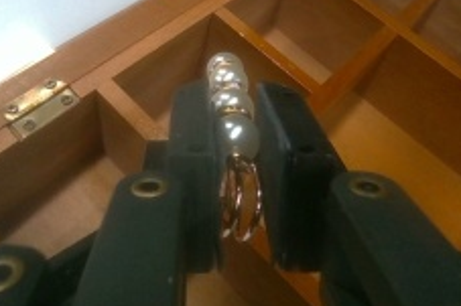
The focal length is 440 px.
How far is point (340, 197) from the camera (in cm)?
6.9
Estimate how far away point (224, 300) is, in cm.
17.6
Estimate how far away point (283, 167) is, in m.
0.078
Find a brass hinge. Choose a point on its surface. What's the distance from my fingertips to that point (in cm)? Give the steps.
Where the fingertips would meet: at (228, 120), depth ≈ 11.4 cm
Brass hinge: at (43, 104), depth ≈ 15.8 cm
Ahead = object depth - fingertip depth = 15.8 - 11.4 = 4.4 cm
Right of the fingertips ≈ -6.2 cm
Down from the fingertips ≈ -0.3 cm
Distance = sqrt(ahead^2 + right^2 + down^2) = sqrt(4.4^2 + (-6.2)^2 + (-0.3)^2) = 7.6 cm
